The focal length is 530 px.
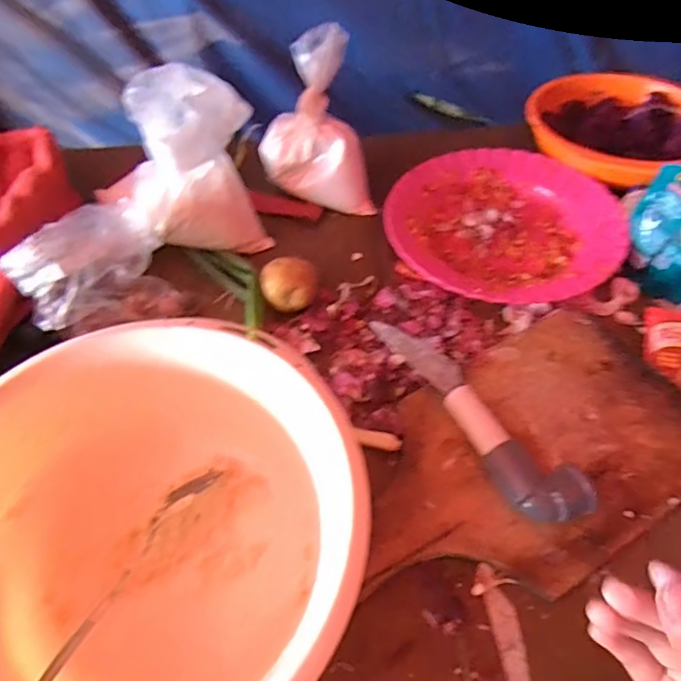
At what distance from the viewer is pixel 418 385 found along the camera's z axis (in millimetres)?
423

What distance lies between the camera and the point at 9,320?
1.397ft

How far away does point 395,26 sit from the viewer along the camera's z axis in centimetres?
76.4

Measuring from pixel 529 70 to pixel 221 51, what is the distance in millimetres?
455

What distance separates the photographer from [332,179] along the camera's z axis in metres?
0.53

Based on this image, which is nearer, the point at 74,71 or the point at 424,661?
the point at 424,661

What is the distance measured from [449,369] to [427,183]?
240mm

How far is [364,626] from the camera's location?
1.079 ft

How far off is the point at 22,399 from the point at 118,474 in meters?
0.08

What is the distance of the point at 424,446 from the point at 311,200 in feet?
0.96

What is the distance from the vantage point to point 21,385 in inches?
12.76

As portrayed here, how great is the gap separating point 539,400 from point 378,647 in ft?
0.68

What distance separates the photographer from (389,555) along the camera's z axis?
0.34 meters

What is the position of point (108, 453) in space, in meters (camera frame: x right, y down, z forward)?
(-0.160, 0.078, 0.369)

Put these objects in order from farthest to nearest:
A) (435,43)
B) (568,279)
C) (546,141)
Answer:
(435,43), (546,141), (568,279)

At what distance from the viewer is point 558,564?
0.34 metres

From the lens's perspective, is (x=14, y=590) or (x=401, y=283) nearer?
(x=14, y=590)

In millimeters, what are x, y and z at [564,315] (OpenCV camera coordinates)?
(190, -21, 454)

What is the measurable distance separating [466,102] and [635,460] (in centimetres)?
65.4

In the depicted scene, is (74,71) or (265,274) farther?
(74,71)

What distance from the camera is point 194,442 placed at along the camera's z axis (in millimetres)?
384

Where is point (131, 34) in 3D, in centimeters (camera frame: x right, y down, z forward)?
(-29.4, -43.0, 74.9)

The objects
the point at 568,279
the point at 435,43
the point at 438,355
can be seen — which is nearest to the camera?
the point at 438,355
